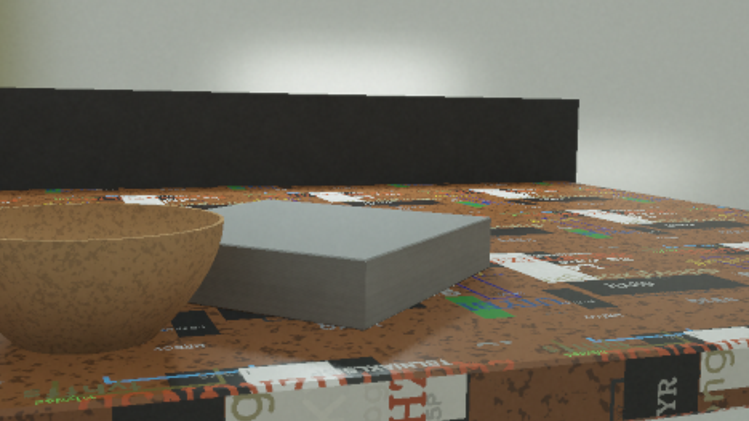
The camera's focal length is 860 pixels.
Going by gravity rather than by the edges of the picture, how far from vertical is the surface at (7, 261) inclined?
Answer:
14°
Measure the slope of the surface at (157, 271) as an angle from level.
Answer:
70°
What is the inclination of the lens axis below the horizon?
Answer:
7°
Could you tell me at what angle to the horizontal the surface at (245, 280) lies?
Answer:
90°
